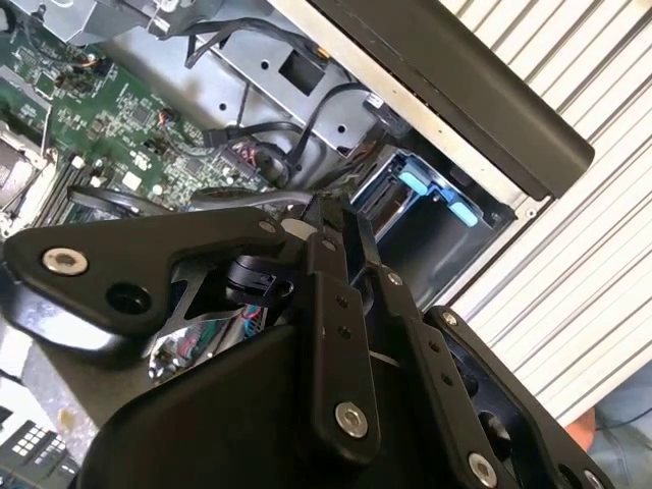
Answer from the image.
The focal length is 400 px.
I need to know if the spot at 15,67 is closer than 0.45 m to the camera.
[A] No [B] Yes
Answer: [B] Yes
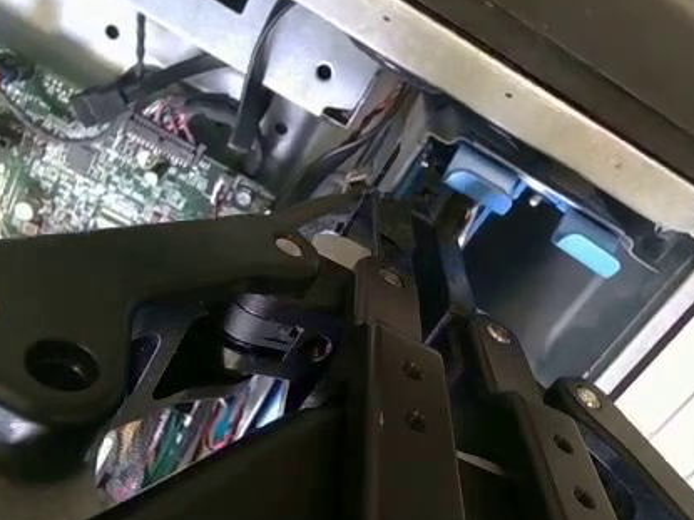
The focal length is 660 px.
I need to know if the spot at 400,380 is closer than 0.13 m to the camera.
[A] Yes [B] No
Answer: [A] Yes
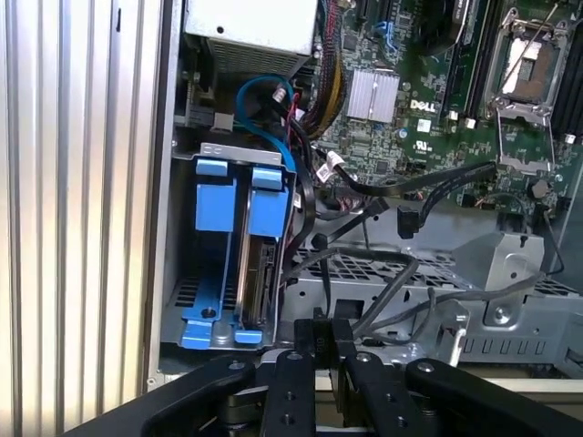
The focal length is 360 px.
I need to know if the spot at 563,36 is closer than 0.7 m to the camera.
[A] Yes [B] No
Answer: [A] Yes
